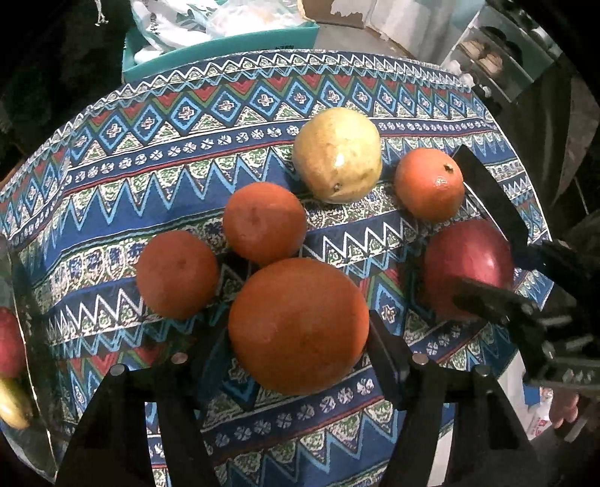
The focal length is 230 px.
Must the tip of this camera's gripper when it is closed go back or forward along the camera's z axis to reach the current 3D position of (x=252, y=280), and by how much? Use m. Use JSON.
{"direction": "back", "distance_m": 0.035}

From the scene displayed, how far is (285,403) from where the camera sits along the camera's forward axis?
0.12 meters

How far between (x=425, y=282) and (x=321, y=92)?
7.92 inches

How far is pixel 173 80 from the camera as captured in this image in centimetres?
15.0

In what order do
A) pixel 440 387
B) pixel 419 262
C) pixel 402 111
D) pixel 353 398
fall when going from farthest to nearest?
pixel 402 111, pixel 419 262, pixel 353 398, pixel 440 387

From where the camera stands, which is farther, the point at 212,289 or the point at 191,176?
the point at 191,176

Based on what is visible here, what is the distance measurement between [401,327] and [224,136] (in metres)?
0.20

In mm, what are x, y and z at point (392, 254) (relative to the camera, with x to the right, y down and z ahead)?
(72, 1, 168)

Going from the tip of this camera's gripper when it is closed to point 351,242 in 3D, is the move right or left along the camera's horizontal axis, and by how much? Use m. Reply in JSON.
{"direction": "right", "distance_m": 0.039}

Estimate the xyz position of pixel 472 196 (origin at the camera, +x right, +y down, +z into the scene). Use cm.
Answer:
(19.5, -6.4, 19.8)

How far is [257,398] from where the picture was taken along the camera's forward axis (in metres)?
0.12

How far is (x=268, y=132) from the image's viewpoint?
17.3 centimetres

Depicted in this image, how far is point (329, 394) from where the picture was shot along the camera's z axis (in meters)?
0.13

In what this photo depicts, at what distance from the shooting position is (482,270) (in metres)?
0.10

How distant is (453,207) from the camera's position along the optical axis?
0.15m

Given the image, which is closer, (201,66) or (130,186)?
(130,186)

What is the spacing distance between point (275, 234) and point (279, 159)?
8.5 cm

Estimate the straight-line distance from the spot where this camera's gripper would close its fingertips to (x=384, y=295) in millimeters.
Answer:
67

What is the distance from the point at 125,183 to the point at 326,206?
0.15m

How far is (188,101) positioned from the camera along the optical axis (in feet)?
0.52

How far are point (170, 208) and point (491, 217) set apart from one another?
1.026ft

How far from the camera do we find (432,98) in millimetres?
229

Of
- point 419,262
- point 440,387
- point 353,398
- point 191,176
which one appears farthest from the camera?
point 419,262

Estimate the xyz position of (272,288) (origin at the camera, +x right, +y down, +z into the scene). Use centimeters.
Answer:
(-1.0, 1.4, 8.9)

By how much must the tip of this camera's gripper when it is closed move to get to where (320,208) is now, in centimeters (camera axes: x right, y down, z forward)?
(1.6, -6.7, 3.6)

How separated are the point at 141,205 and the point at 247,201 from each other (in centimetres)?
8.6

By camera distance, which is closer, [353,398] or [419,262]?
[353,398]
